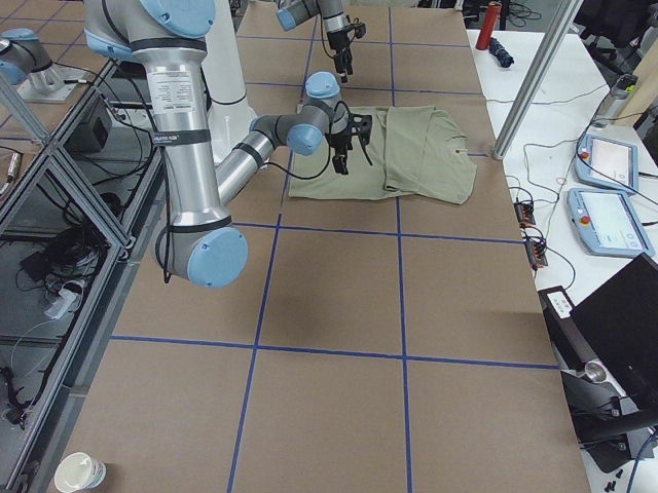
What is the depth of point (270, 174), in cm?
138.7
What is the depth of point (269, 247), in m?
1.21
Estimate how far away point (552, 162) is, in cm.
157.5
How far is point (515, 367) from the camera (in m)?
0.99
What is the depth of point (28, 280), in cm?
195.5
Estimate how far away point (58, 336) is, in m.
1.79
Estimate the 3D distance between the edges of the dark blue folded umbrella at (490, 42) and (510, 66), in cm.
20.0
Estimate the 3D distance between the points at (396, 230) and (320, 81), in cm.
54.8
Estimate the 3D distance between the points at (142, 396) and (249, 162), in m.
0.64
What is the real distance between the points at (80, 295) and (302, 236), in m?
1.33
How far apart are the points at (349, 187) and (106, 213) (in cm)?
133.3
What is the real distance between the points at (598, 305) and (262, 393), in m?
0.86
